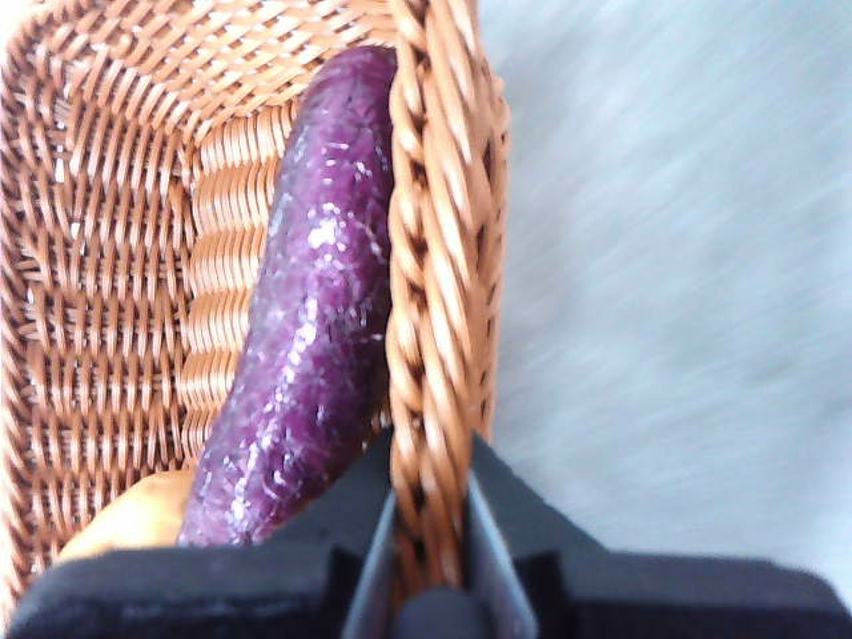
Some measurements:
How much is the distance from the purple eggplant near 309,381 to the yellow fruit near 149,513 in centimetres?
8.3
